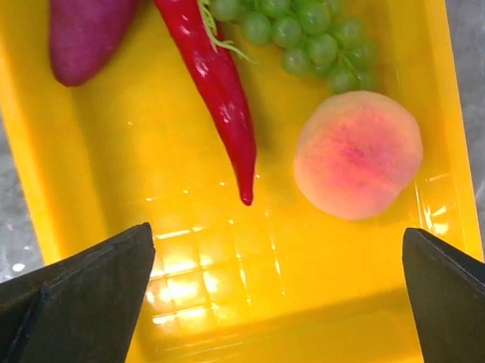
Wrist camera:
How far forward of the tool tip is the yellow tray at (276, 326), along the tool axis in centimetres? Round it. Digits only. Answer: 4
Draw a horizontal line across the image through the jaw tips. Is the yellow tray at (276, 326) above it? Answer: no
